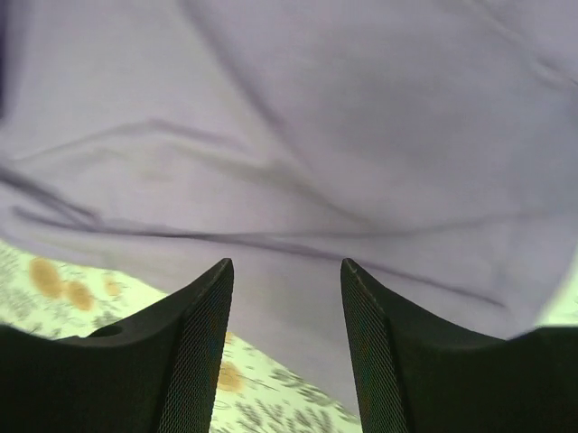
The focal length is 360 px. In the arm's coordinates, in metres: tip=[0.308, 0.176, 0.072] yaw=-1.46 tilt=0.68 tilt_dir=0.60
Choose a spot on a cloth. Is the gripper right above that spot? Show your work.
Cloth: pixel (285, 139)
Where the gripper would land: (325, 224)
Offset right in the image ≈ -0.025 m
Offset up in the image ≈ 0.048 m
Image right, in the arm's axes = (cos(yaw), sin(yaw)) = (cos(-1.46), sin(-1.46)) = (0.111, -0.994)
Image up, in the arm's axes = (-sin(yaw), cos(yaw)) = (0.994, 0.111)
Move = offset right × image right + offset up × image up = -0.025 × (0.111, -0.994) + 0.048 × (0.994, 0.111) = (0.045, 0.030) m
New position = tip + move = (0.308, 0.176) + (0.045, 0.030) = (0.353, 0.206) m
Length of the move = √(0.045² + 0.030²) = 0.054 m
Lined up (within 0.02 m)? 0.054 ≥ 0.02, so no
